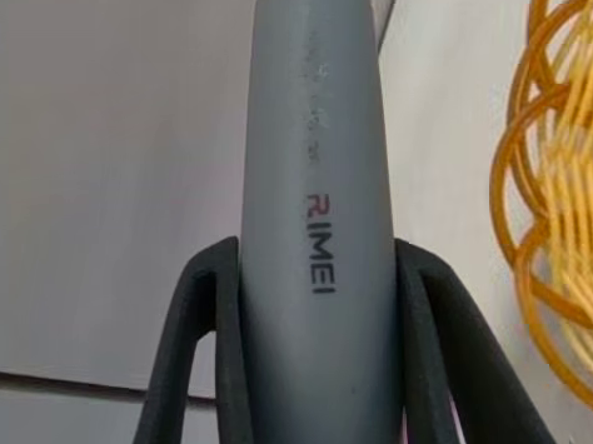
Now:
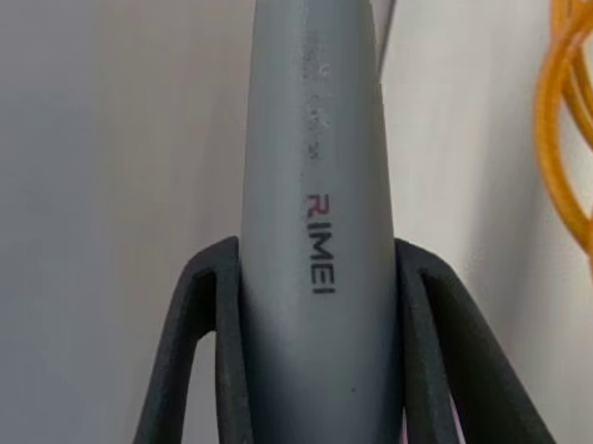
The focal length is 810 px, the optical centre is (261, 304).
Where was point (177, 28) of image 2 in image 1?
[224, 50]
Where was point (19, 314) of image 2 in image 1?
[95, 263]
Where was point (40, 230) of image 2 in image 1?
[115, 201]
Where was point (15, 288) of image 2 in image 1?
[94, 243]
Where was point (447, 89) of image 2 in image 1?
[418, 114]
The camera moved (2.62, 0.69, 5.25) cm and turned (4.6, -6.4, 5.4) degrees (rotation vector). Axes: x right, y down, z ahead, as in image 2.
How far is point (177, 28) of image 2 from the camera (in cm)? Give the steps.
Match in image 1: (224, 50)
Lens distortion: small
With the camera's turn undone = (224, 50) rotated by (-4.6, 6.4, -5.4) degrees = (294, 120)
Shift in x = 294 - 177 = 117 px
Pixels from centre = 294 - 261 = 33 px
Depth = (focal length · move right - pixels from centre · move ahead) / shift = (810 · 2.62 - 33 · 5.25) / 117 = (2122.2 - 173.25) / 117 = 1948.95 / 117 = 16.7 cm
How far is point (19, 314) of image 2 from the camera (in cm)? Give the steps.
Match in image 1: (95, 263)
Lens distortion: small
With the camera's turn undone = (95, 263) rotated by (-4.6, 6.4, -5.4) degrees = (187, 340)
Shift in x = 187 - 19 = 168 px
Pixels from centre = 187 - 261 = -74 px
Depth = (focal length · move right - pixels from centre · move ahead) / shift = (810 · 2.62 - (-74) · 5.25) / 168 = (2122.2 - (-388.5)) / 168 = 2510.7 / 168 = 14.9 cm
